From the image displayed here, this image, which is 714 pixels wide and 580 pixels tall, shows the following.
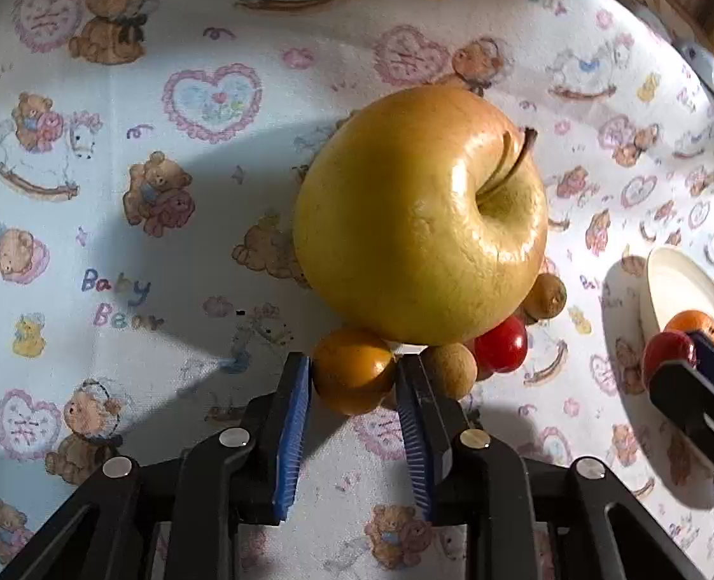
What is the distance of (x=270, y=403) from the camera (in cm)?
9.9

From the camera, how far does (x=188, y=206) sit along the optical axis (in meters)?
0.144

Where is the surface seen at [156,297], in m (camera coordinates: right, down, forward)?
(-0.076, 0.004, 0.135)

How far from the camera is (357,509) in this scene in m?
0.115

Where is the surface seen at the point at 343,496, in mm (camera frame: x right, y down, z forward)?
(-4, 68, 116)

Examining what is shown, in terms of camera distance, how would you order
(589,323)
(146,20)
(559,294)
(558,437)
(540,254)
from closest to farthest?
(146,20)
(540,254)
(558,437)
(559,294)
(589,323)

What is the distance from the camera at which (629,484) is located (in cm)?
14.3

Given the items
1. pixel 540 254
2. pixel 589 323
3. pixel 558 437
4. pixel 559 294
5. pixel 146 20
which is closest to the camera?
pixel 146 20

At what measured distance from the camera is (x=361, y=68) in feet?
0.404

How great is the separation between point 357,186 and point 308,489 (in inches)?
3.72

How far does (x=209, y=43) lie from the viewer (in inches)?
4.04

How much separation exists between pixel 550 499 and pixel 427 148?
0.296 ft

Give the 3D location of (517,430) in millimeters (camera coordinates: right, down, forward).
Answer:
(67, 59, 147)

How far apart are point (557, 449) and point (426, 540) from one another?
0.074 meters

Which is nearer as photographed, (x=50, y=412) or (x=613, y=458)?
(x=50, y=412)

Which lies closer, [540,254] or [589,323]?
[540,254]

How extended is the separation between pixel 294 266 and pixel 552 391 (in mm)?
131

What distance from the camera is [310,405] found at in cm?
13.1

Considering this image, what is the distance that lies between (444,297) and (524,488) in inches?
2.20

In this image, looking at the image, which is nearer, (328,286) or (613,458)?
(328,286)

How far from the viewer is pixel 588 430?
15.6 centimetres

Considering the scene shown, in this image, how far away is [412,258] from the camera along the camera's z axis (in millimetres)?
100

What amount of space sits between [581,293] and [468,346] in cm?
11.0
